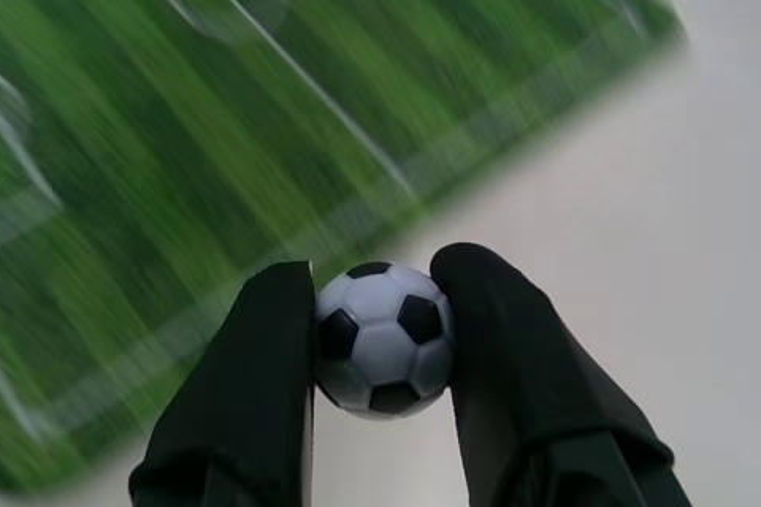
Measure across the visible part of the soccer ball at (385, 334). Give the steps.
Actual size ~ 2.1 cm
Opposite edges: (385, 262), (385, 419)
Apparent size = 419 - 262 = 157 px
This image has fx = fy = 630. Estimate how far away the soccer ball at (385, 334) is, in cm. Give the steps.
Distance from the camera = focal length * actual size / apparent size = 630 * 2.1 / 157 = 8.4 cm
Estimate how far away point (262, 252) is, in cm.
15.3
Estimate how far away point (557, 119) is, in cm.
18.5
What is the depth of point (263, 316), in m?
0.08
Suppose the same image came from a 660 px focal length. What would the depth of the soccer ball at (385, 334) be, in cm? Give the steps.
Distance from the camera = focal length * actual size / apparent size = 660 * 2.1 / 157 = 8.8 cm
